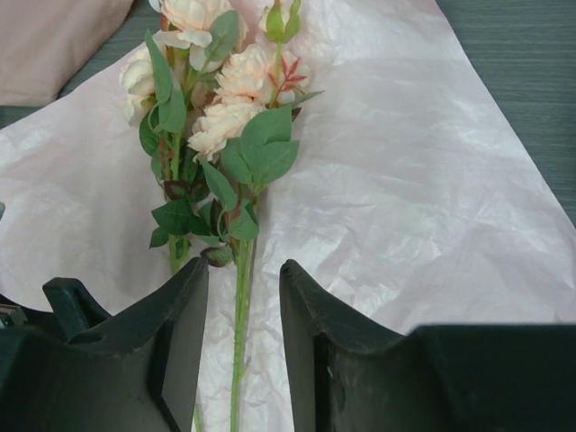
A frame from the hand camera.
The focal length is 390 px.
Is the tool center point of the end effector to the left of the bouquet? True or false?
False
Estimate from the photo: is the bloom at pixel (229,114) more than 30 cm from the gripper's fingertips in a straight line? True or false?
False
